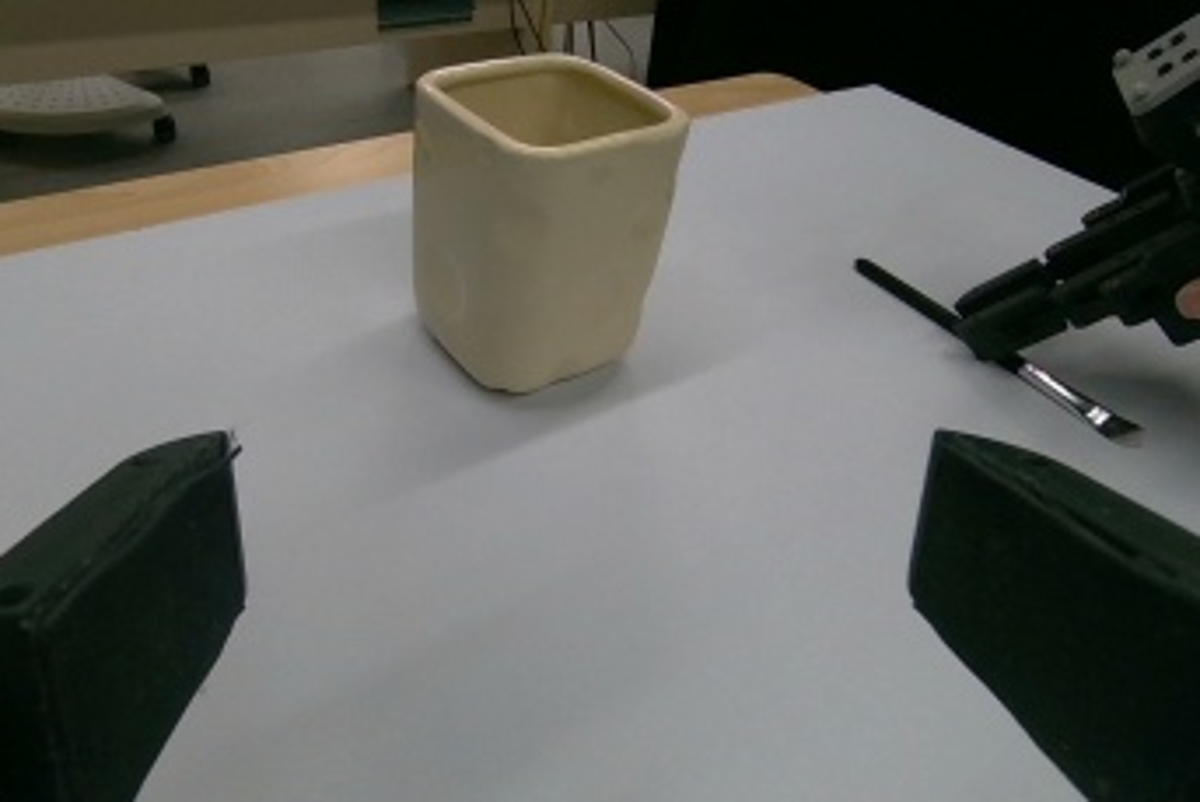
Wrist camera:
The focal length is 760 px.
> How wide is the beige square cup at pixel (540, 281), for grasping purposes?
approximately 9.7 cm
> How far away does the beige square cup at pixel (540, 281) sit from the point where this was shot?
approximately 27.2 cm
